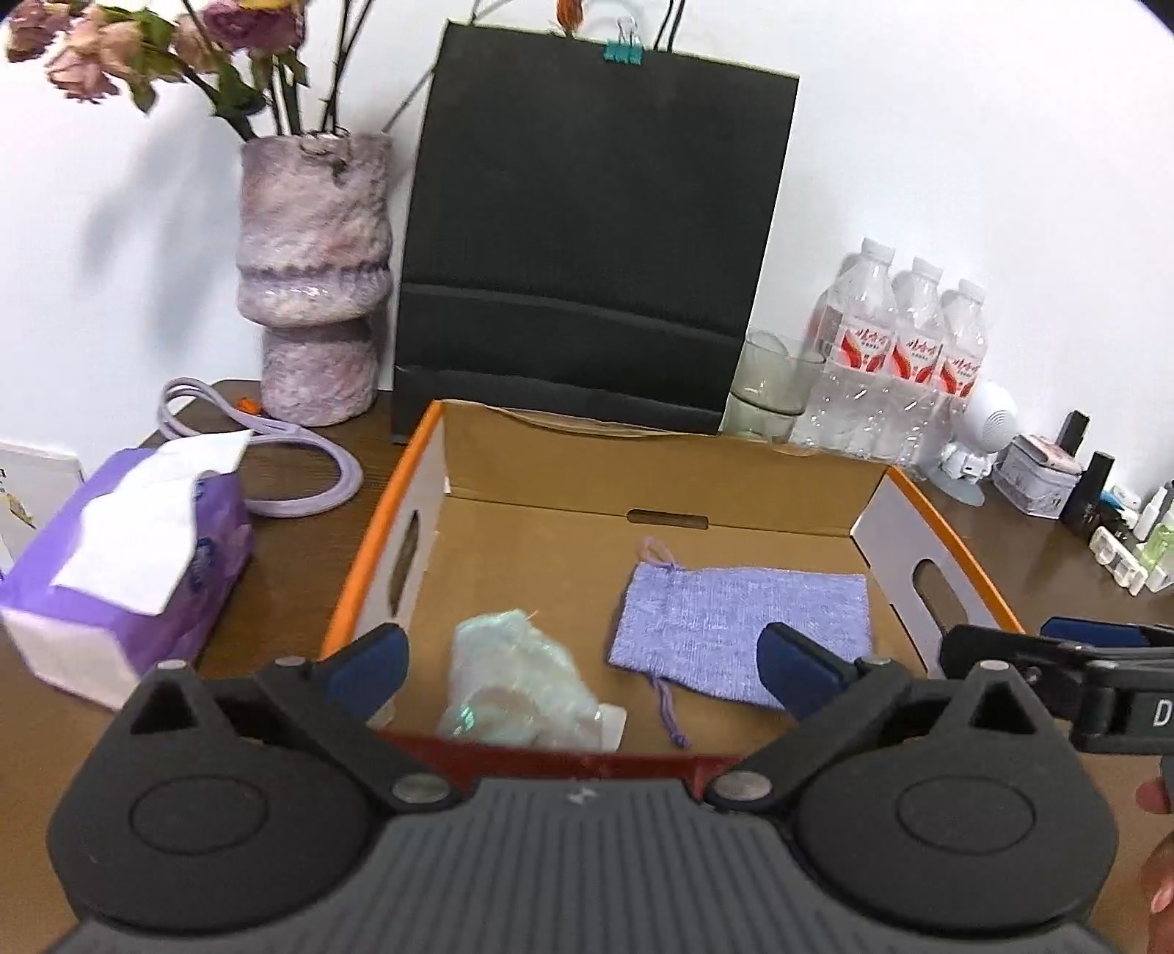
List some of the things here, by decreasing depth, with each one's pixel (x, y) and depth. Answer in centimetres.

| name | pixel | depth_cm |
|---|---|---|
| plastic water bottle | [908, 403] | 47.6 |
| clear glass cup | [775, 376] | 46.5 |
| plastic water bottle | [964, 350] | 44.2 |
| plastic water bottle | [857, 323] | 43.2 |
| purple cable | [265, 430] | 39.6 |
| cardboard box | [485, 508] | 36.2 |
| purple cable | [653, 551] | 35.3 |
| black paper bag | [586, 233] | 34.8 |
| stone flower vase | [315, 247] | 33.0 |
| clear plastic bag | [511, 684] | 19.2 |

